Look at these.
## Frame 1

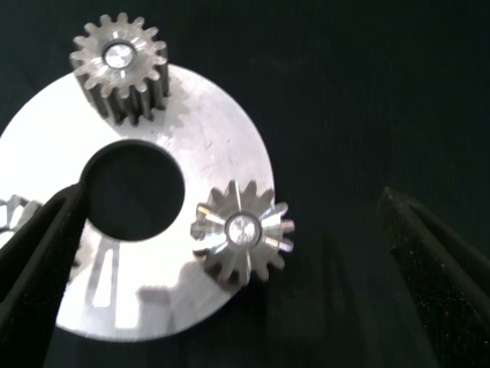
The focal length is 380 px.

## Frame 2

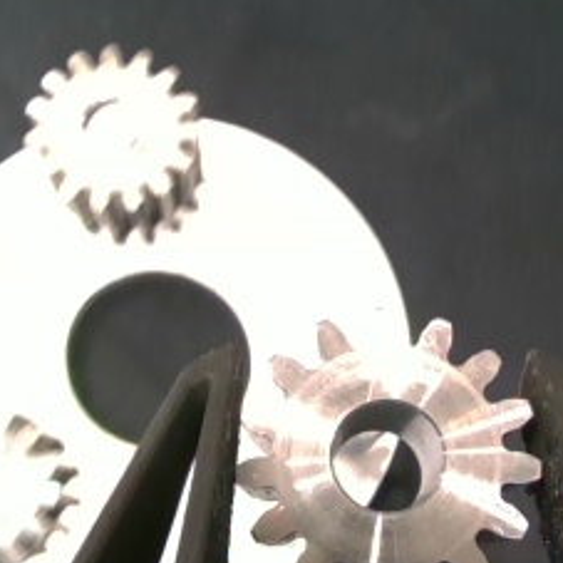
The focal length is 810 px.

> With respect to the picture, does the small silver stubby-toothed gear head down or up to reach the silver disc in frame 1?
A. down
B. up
A
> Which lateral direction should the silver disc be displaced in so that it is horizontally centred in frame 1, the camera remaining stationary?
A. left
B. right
B
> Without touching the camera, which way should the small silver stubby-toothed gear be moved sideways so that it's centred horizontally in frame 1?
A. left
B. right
B
